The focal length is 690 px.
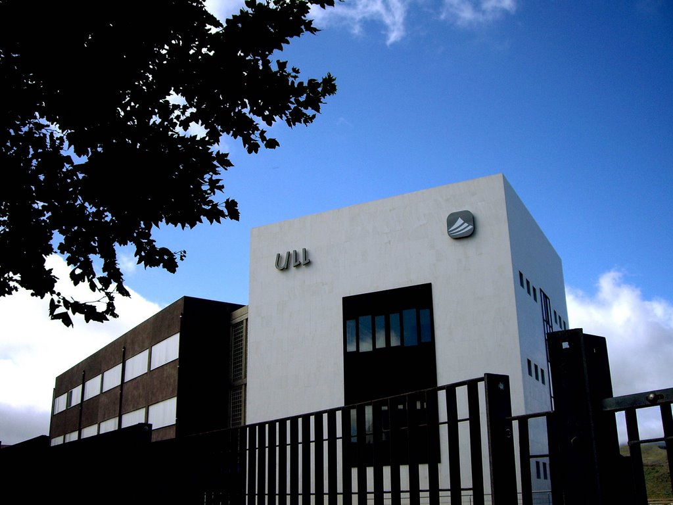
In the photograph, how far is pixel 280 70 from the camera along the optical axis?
898 centimetres

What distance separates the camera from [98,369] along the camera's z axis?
184 ft

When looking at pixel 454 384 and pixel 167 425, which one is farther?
pixel 167 425

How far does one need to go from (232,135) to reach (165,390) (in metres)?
35.7

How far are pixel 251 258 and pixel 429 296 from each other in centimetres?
1278

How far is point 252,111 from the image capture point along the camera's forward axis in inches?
355

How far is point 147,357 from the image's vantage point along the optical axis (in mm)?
46281

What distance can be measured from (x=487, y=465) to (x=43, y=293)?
26415 mm

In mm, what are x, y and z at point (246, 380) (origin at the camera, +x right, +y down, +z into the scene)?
(-5475, 7745, 41719)

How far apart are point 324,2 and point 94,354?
177ft

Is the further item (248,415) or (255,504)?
(248,415)

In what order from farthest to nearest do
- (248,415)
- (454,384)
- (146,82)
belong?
(248,415), (146,82), (454,384)

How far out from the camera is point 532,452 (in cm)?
3306

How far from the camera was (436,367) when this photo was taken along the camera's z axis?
3369 cm

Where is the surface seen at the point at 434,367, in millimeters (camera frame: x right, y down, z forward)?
(4775, 5611, 33688)

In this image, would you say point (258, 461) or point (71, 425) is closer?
point (258, 461)

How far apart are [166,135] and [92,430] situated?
2012 inches

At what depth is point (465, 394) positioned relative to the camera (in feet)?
102

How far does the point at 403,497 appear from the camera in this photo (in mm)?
30188

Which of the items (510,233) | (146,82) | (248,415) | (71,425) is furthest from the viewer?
(71,425)

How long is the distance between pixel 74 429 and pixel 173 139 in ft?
186

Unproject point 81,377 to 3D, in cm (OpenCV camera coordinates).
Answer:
(-2223, 1087, 6009)

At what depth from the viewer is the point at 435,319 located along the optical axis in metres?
34.3
